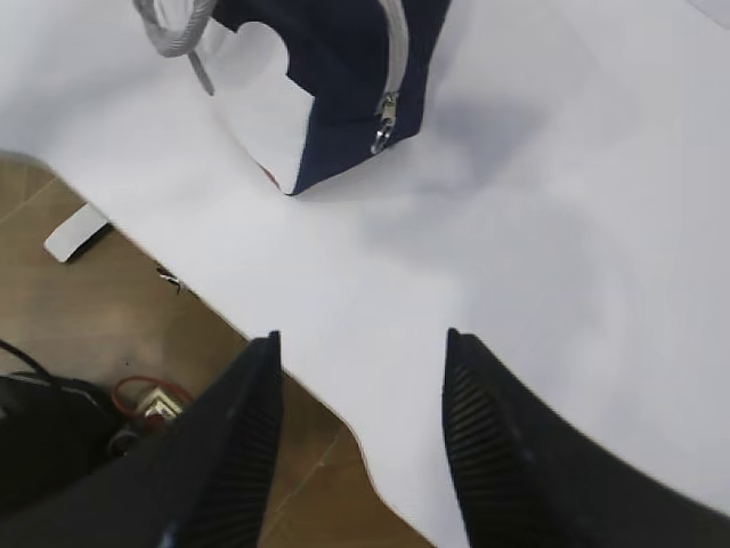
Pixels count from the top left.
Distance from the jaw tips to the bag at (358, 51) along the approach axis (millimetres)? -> 237 millimetres or so.
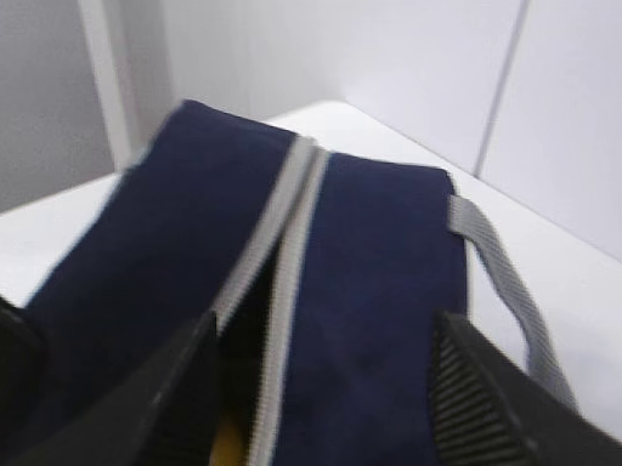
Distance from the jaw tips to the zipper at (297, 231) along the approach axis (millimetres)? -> 86 millimetres or so.
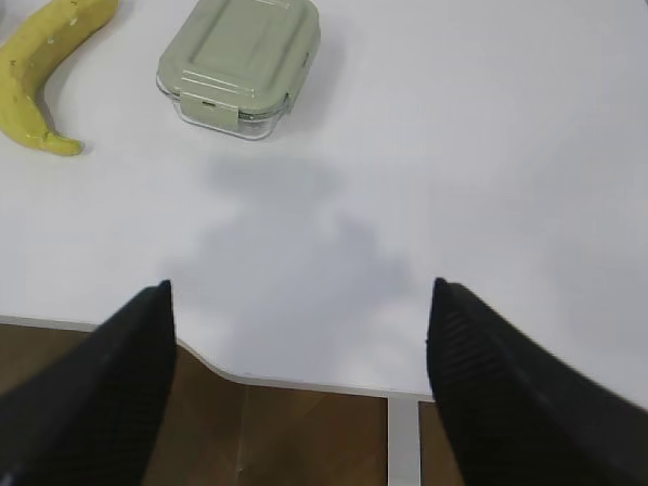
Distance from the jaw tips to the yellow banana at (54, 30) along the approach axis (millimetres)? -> 372 millimetres or so.
